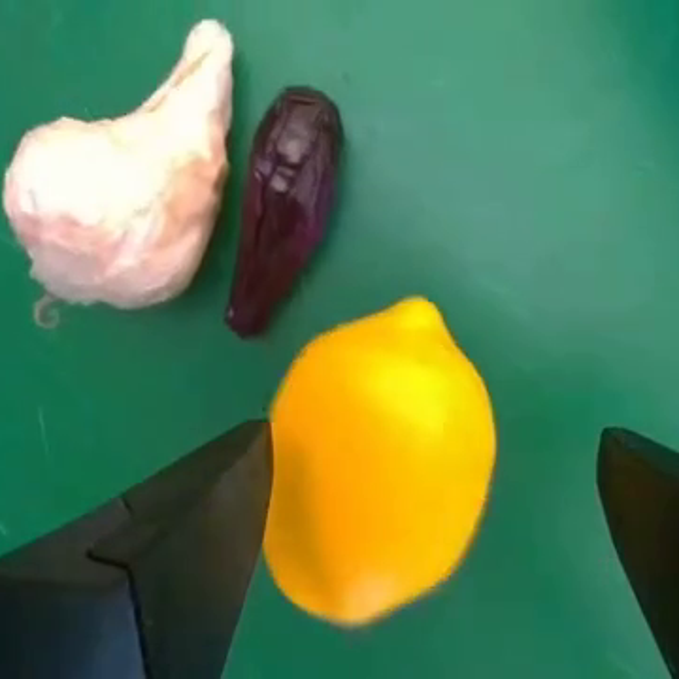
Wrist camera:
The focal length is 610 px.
* **the yellow lemon lateral position vs fingertips:** 0.011m to the left
* **the garlic bulb relative offset (hand frame):** 0.063m to the left, then 0.044m up, then 0.028m forward
